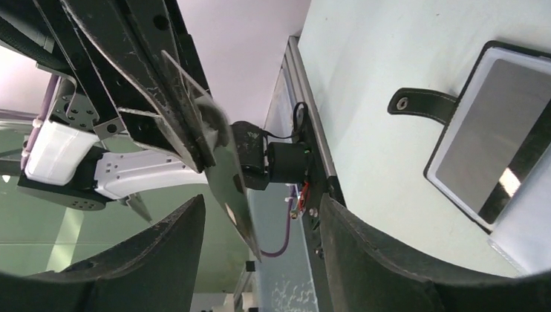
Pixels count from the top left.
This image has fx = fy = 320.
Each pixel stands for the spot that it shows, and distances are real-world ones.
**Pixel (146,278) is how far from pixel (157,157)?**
41.5 centimeters

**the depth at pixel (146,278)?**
7.1 centimeters

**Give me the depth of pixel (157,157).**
45.9 centimeters

